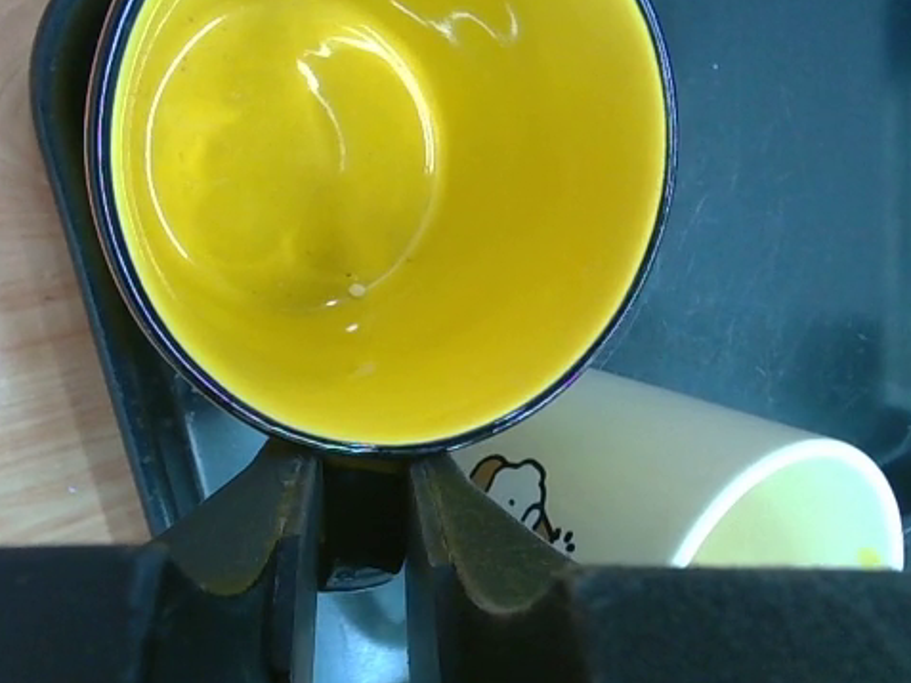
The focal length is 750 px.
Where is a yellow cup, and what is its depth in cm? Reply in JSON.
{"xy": [381, 142], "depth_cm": 14.7}
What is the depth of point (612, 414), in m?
0.169
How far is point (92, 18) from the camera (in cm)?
14.1
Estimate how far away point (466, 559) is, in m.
0.079
